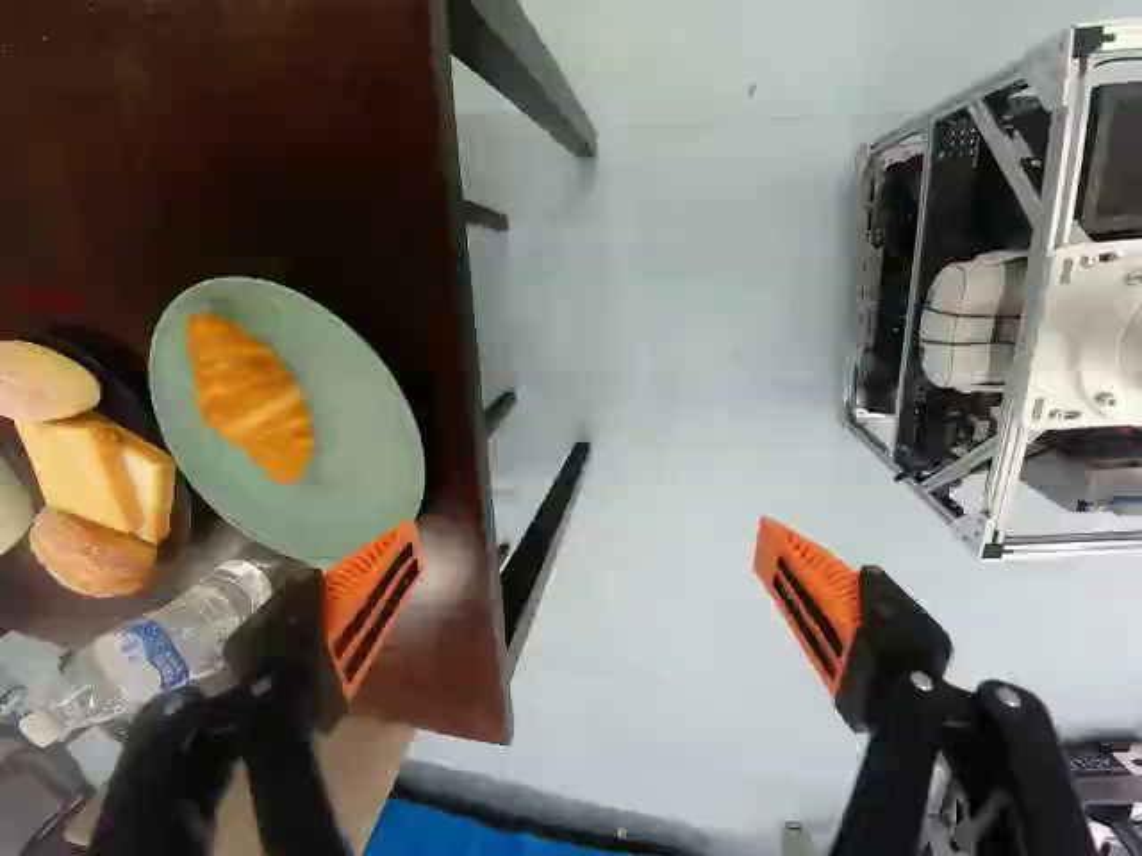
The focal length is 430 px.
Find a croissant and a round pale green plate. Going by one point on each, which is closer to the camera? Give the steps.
Croissant: at (247, 396), depth: about 31.3 cm
Round pale green plate: at (363, 480), depth: about 36.8 cm
Comparison: 31.3 < 36.8
Answer: croissant
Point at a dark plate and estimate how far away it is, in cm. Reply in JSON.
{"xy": [120, 375], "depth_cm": 37.4}
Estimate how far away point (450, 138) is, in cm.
26.5
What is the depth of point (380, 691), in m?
0.489
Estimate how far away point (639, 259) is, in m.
0.918
